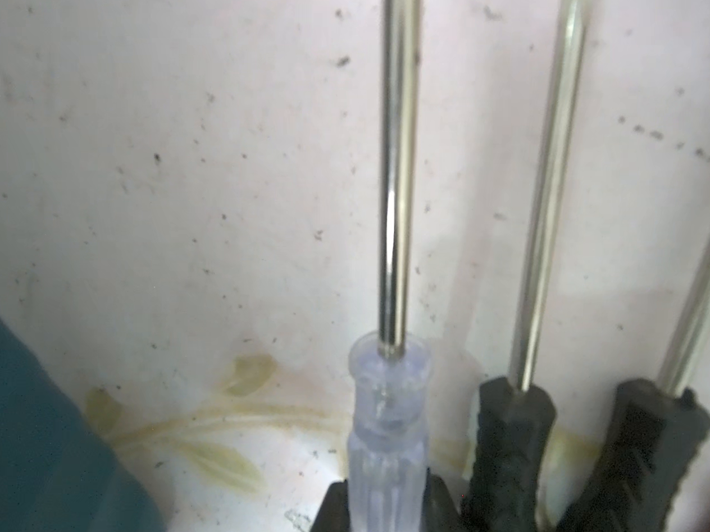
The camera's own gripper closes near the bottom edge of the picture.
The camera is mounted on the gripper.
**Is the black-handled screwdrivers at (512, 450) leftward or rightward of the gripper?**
Right

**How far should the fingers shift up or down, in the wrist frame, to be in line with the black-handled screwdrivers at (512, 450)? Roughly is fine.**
2 centimetres up

